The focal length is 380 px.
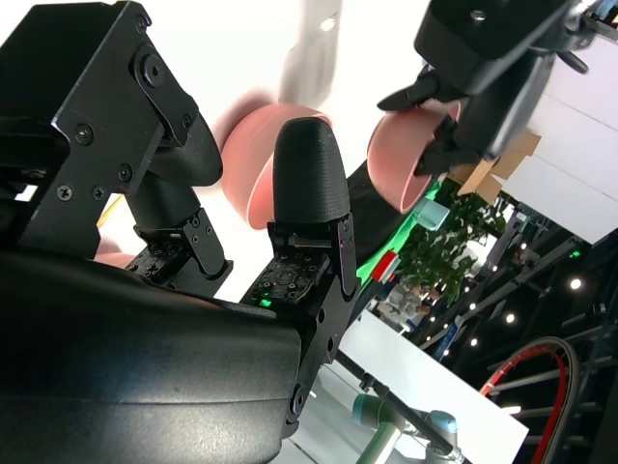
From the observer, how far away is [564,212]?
7.163 ft

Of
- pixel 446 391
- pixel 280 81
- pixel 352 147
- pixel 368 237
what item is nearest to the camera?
pixel 280 81

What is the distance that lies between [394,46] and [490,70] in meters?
0.383

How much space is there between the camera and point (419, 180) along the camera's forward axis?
38.2 centimetres

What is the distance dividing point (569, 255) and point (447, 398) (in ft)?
10.597

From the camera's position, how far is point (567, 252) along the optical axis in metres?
4.191

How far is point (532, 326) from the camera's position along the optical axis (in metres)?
4.348

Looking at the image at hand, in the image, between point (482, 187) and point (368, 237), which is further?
point (482, 187)

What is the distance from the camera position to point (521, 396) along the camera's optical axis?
14.026ft

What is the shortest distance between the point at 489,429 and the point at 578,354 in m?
2.519

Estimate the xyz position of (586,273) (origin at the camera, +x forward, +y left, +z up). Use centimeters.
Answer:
(406.9, -297.0, -41.6)

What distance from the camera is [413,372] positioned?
1968mm

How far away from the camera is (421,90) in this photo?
0.334 meters

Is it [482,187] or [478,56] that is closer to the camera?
[478,56]

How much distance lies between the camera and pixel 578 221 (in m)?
2.173

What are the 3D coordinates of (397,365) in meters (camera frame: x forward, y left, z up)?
(1.981, -0.446, -0.684)

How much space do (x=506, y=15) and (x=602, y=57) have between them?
2086mm

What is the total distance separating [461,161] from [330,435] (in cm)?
202.3

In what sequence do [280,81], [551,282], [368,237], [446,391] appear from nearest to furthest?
1. [280,81]
2. [368,237]
3. [446,391]
4. [551,282]

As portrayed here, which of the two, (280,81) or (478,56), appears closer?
(478,56)

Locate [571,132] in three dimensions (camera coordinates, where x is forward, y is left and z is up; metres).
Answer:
(1.964, -1.353, 0.530)

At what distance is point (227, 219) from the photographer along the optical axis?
0.427 meters

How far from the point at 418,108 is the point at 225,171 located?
0.607 feet
